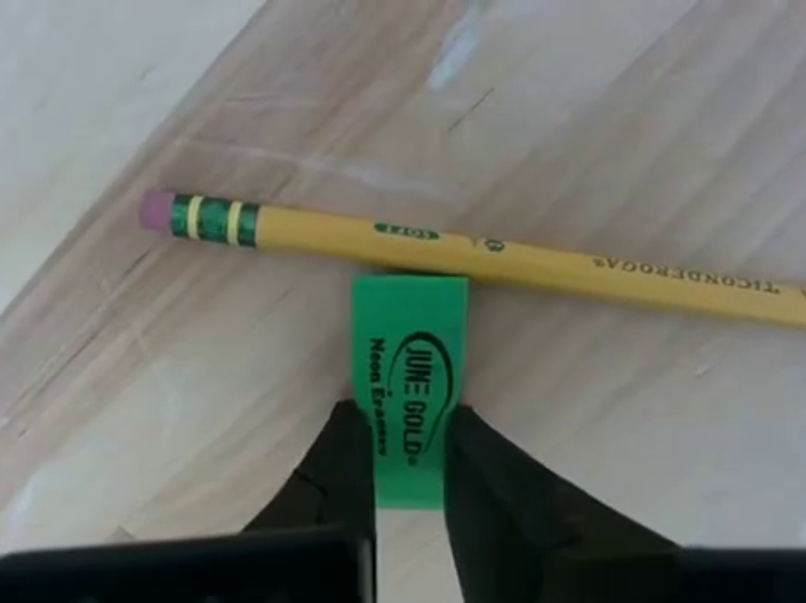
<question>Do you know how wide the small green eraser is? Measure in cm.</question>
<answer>1.7 cm</answer>
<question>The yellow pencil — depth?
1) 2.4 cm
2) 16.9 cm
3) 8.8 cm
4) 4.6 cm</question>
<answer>3) 8.8 cm</answer>
